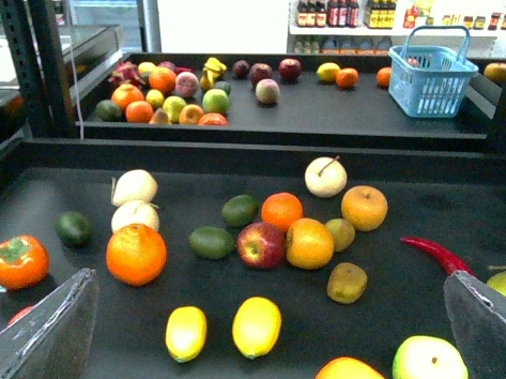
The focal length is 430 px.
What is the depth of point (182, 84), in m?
1.554
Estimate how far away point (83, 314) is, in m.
0.092
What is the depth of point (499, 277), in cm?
64.3
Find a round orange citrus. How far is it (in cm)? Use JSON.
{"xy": [135, 255], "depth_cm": 66.2}
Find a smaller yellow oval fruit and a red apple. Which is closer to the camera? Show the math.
Smaller yellow oval fruit: at (187, 333), depth ≈ 57.3 cm
Red apple: at (262, 245), depth ≈ 70.8 cm
Compare the depths: 57.3 < 70.8
Closer to the camera: smaller yellow oval fruit
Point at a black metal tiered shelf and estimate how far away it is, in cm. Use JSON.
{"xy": [426, 215], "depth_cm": 88.9}
